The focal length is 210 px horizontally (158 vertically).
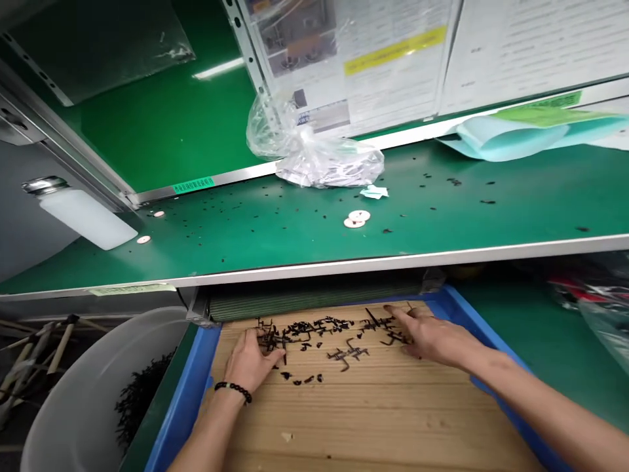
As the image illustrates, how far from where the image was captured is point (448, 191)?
0.764ft

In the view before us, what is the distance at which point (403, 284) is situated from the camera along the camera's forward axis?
0.438 m

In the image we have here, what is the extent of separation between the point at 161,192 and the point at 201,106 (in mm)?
285

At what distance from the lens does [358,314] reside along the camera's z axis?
1.673 feet

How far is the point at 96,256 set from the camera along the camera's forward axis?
24.7 cm

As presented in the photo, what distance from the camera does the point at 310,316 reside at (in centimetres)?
50.9

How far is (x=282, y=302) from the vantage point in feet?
1.396

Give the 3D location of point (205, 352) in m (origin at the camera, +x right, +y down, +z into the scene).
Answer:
(-0.249, 0.355, 0.437)

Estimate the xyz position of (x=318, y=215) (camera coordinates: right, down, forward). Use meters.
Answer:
(0.002, -0.030, 0.235)

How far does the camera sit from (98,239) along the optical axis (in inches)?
9.22

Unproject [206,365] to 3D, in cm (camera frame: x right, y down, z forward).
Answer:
(-24.4, 39.1, 43.2)

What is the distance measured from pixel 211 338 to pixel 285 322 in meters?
0.185

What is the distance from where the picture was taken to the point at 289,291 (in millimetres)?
413

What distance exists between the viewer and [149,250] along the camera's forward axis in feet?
0.769

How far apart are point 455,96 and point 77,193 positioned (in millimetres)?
516

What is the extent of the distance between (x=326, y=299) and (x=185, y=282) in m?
0.307
